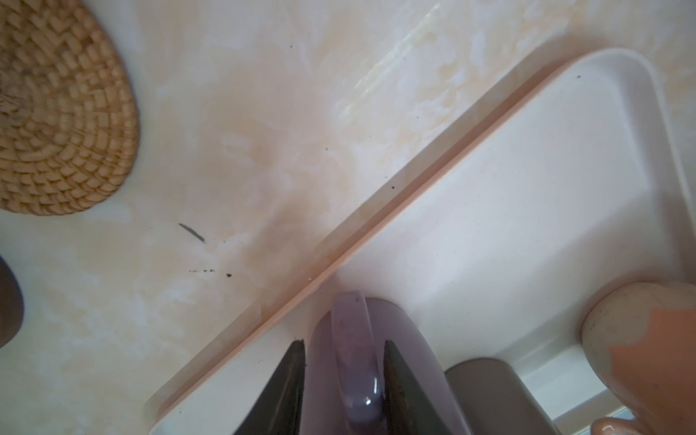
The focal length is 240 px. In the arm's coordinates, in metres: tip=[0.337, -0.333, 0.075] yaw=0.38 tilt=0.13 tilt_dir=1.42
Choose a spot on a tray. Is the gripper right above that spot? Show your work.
Tray: at (554, 215)
Spot straight below the gripper: (340, 353)
Gap right in the picture ≈ 0.137 m
Gap up in the picture ≈ 0.027 m
Picture right, in the arm's axes = (cos(yaw), sin(yaw)) = (cos(0.38), sin(0.38)) = (0.929, 0.371)
Picture up, in the arm's axes = (-sin(yaw), cos(yaw)) = (-0.371, 0.929)
Move = gap right * picture right + gap up * picture up = 0.137 * (0.929, 0.371) + 0.027 * (-0.371, 0.929) = (0.117, 0.076) m
Target = tip + move = (0.337, -0.333) + (0.117, 0.076) = (0.454, -0.257) m
Distance to move = sqrt(0.117^2 + 0.076^2) = 0.140 m
Lined up (within 0.02 m)? 0.140 >= 0.02, so no
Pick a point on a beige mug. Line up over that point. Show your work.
Beige mug: at (622, 331)
Spot straight below the gripper: (340, 353)
Gap right in the picture ≈ 0.185 m
Gap up in the picture ≈ -0.042 m (measured in the arm's xy plane; from this camera angle, the point appears above the landing spot)
Picture right, in the arm's axes = (cos(yaw), sin(yaw)) = (cos(0.38), sin(0.38)) = (0.929, 0.371)
Picture up, in the arm's axes = (-sin(yaw), cos(yaw)) = (-0.371, 0.929)
Move = gap right * picture right + gap up * picture up = 0.185 * (0.929, 0.371) + (-0.042) * (-0.371, 0.929) = (0.187, 0.030) m
Target = tip + move = (0.337, -0.333) + (0.187, 0.030) = (0.524, -0.303) m
Distance to move = sqrt(0.187^2 + 0.030^2) = 0.189 m
Already lined up (within 0.02 m)? 0.189 >= 0.02, so no
